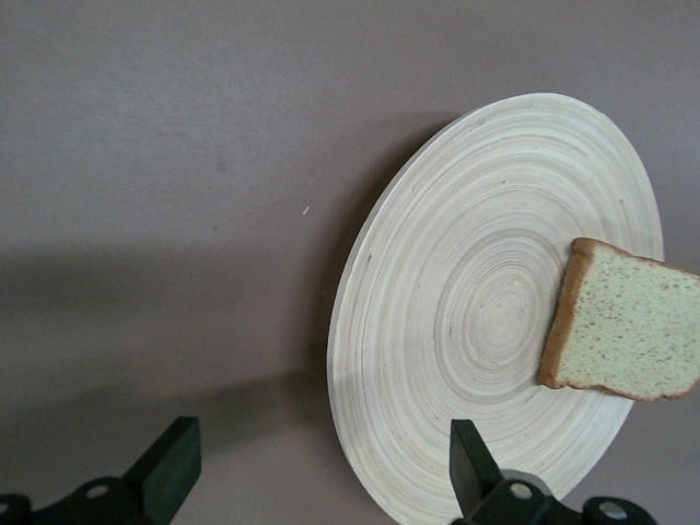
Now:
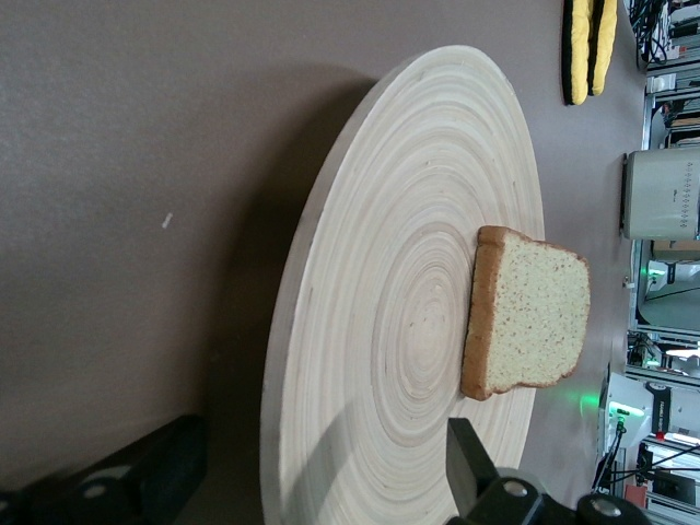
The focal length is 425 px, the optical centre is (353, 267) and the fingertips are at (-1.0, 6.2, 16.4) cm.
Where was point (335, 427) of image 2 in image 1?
[392, 354]
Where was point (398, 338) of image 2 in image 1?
[466, 313]
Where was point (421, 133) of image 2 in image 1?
[494, 160]
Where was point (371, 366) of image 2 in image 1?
[434, 326]
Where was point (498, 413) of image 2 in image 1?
[580, 411]
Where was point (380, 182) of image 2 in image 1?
[447, 194]
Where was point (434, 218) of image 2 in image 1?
[515, 225]
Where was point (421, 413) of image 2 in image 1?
[486, 380]
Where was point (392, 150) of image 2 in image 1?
[458, 172]
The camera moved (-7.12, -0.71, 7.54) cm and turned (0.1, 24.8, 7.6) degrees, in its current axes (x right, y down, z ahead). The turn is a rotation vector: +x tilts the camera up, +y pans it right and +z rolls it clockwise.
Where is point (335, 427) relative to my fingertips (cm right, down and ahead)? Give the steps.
In image 1: (392, 354)
Lens distortion: small
With the camera's turn undone = (392, 354) rotated by (-0.1, -24.8, -7.6) degrees = (215, 366)
Disparity in x = 215 - 335 = -120 px
Pixels from centre = 215 - 353 = -138 px
Depth = (focal length · move right - pixels from centre · move ahead) / disparity = (425 · (-7.12) - (-138) · 7.54) / (-120) = (-3026 - (-1040.52)) / (-120) = -1985.48 / (-120) = 16.5 cm
Right of the camera = (x - centre x) · depth / focal length = (335 - 353) · 16.5 / 425 = -0.7 cm
Down from the camera = (y - centre y) · depth / focal length = (427 - 267) · 16.5 / 425 = 6.2 cm
From the fingertips = (right, down, depth) - fingertips = (-0.7, 6.2, 16.5) - (-1.0, 6.2, 16.4) = (0.3, 0.0, 0.1) cm
Between the fingers? yes
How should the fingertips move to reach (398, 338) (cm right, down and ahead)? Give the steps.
In image 1: (466, 313)
Lens distortion: small
With the camera's turn undone = (466, 313) rotated by (-0.1, -24.8, -7.6) degrees = (284, 310)
Disparity in x = 284 - 398 = -114 px
Pixels from centre = 284 - 353 = -69 px
Depth = (focal length · move right - pixels from centre · move ahead) / disparity = (425 · (-7.12) - (-69) · 7.54) / (-114) = (-3026 - (-520.26)) / (-114) = -2505.74 / (-114) = 22.0 cm
Right of the camera = (x - centre x) · depth / focal length = (398 - 353) · 22.0 / 425 = 2.3 cm
Down from the camera = (y - centre y) · depth / focal length = (338 - 267) · 22.0 / 425 = 3.7 cm
From the fingertips = (right, down, depth) - fingertips = (2.3, 3.7, 22.0) - (-1.0, 6.2, 16.4) = (3.3, -2.5, 5.6) cm
Between the fingers? no
